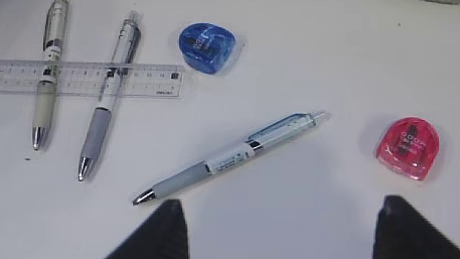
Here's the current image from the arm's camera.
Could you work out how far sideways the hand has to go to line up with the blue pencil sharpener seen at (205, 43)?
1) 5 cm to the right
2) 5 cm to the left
2
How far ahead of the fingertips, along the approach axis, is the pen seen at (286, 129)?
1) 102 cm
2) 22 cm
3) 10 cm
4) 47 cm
2
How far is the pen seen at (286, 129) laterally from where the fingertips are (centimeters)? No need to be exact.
1 cm to the right
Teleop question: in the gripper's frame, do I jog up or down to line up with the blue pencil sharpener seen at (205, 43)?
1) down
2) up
1
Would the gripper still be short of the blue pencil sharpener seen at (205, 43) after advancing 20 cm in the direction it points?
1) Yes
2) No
1
